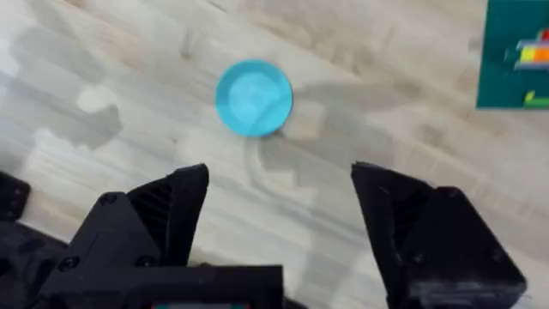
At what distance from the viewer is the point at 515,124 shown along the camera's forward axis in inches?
18.56

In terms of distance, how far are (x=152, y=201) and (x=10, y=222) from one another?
524mm

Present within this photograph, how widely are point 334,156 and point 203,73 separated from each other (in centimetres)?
23.4

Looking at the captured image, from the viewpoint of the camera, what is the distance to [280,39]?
45.8 cm

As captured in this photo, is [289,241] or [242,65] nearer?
[242,65]

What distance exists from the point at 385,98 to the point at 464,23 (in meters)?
0.151

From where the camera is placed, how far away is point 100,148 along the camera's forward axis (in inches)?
19.28

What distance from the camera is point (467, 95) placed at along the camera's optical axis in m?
0.466

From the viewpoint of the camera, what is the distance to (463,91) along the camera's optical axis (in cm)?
46.5

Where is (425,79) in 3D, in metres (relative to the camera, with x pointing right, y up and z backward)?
(0.217, 0.105, -0.463)

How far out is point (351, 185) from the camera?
492 mm

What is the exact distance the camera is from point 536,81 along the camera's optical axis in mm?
456

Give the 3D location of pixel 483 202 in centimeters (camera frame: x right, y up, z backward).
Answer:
(32.2, -8.3, -49.2)

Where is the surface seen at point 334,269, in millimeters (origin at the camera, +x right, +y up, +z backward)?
(93, -196, -517)

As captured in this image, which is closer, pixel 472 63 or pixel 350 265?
pixel 472 63

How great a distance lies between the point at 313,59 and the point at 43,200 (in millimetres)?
484

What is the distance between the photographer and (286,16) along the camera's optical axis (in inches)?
17.85

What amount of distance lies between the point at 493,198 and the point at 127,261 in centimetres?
54.5

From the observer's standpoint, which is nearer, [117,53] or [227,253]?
[117,53]

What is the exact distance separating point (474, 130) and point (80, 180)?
618 millimetres

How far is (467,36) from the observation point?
453mm
